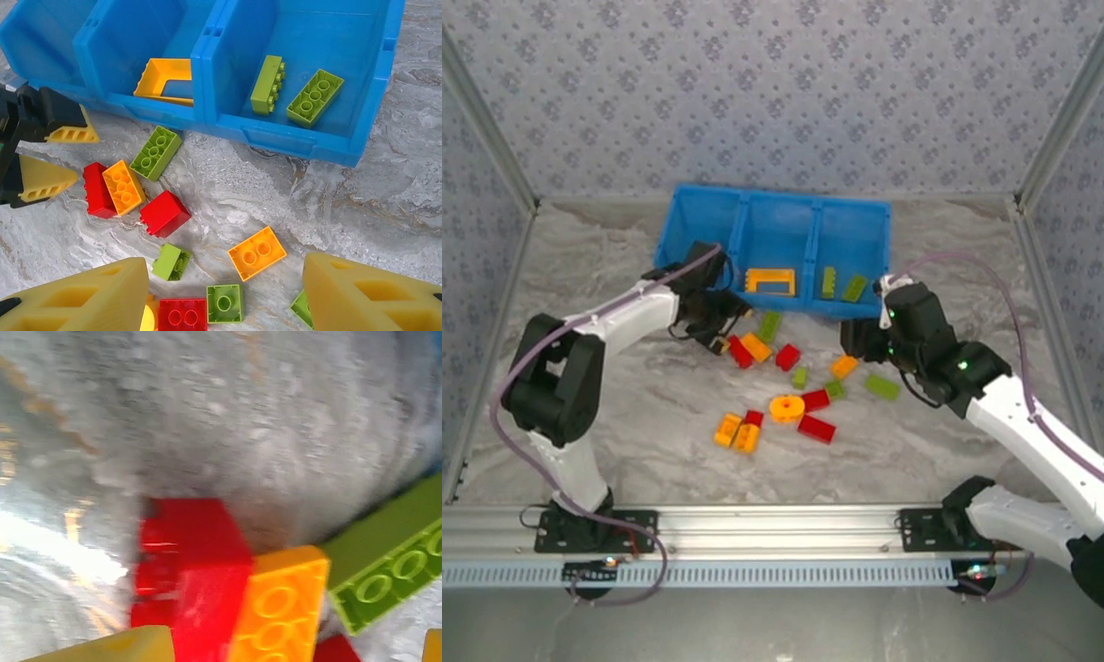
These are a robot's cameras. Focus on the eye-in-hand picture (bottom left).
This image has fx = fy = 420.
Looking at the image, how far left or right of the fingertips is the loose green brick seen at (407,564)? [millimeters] 46 millimeters to the right.
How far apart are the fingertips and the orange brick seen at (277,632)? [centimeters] 4.9 centimeters.
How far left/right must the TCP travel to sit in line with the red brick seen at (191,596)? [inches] 0.9 inches to the left.
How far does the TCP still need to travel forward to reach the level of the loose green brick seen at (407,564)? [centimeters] 6.0 centimeters.
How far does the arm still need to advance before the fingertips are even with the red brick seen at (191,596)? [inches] 0.5 inches.
